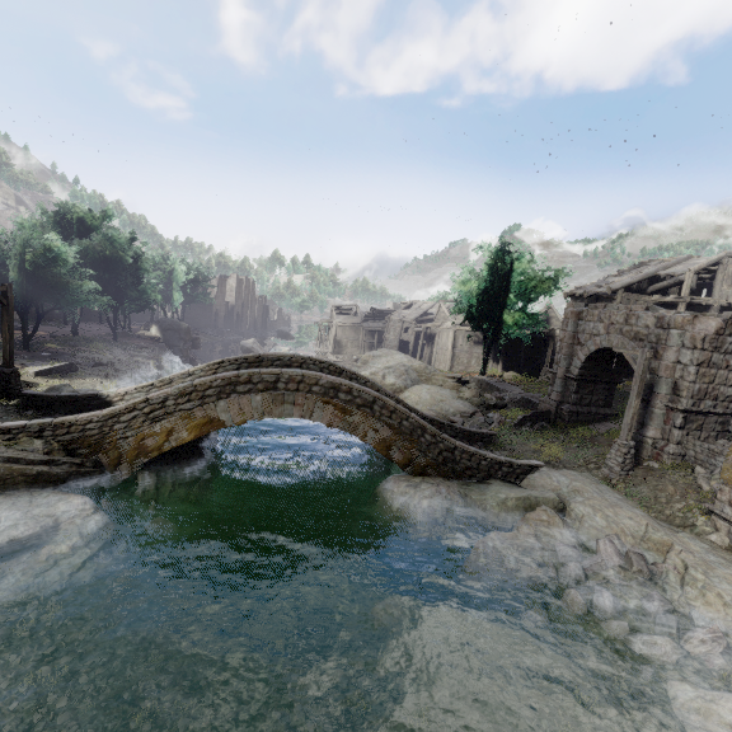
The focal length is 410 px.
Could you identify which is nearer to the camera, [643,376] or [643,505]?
[643,505]

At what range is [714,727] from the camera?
7004mm

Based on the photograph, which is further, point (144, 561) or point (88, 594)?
point (144, 561)

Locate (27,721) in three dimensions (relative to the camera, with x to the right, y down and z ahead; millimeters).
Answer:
(-5669, 5956, 6720)

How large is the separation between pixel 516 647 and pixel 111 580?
9742mm

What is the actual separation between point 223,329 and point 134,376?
2055 inches

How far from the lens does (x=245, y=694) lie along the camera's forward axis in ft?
25.2

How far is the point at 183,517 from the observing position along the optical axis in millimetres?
13179

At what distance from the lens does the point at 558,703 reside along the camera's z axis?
303 inches

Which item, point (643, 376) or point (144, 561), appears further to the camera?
point (643, 376)

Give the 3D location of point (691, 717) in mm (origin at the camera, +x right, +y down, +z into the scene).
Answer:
(5809, 6278, 7237)

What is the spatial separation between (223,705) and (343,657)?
2483mm

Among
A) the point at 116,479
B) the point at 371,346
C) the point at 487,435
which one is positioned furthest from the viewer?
the point at 371,346

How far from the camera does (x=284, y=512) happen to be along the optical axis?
1435 centimetres

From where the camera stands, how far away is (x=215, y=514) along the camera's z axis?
13.7 m

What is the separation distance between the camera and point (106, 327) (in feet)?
183

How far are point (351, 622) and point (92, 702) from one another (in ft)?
16.9

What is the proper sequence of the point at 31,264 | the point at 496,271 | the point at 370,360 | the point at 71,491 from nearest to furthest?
1. the point at 71,491
2. the point at 31,264
3. the point at 496,271
4. the point at 370,360

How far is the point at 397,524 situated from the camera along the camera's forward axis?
13558 millimetres

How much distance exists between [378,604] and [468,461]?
24.2ft

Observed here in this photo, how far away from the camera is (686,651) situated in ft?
28.3

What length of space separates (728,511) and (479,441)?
954 cm

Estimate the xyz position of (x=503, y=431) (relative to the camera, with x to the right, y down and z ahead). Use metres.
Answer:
(7.14, 3.43, 21.10)
